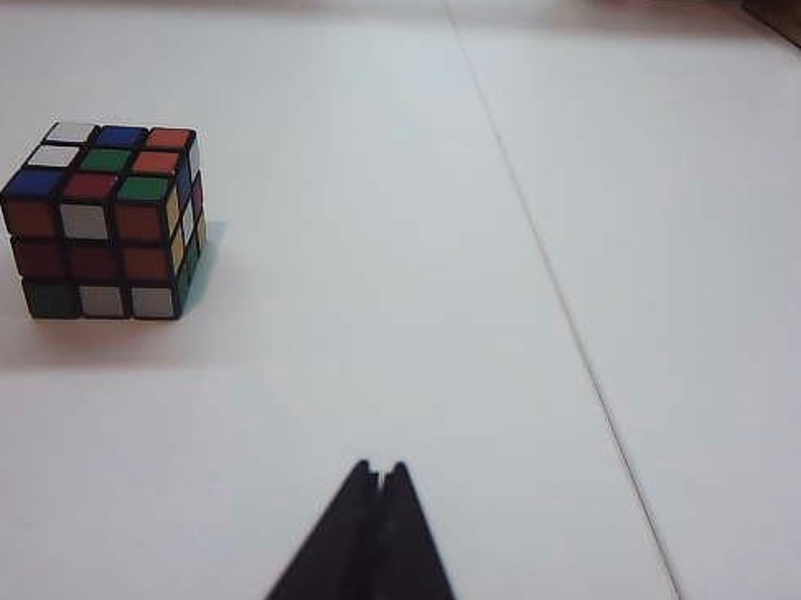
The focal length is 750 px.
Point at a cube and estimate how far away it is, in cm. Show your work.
Pixel: (103, 205)
Edges: (5, 219), (204, 222)
Size in the image = √((204 − 5)² + (222 − 219)²) = 199 px
Real size ≈ 7.7 cm
Depth = focal length × real size / size in the image = 750 × 7.7 / 199 = 29.0 cm
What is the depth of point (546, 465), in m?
0.266
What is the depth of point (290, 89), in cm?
48.9
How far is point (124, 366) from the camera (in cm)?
28.2
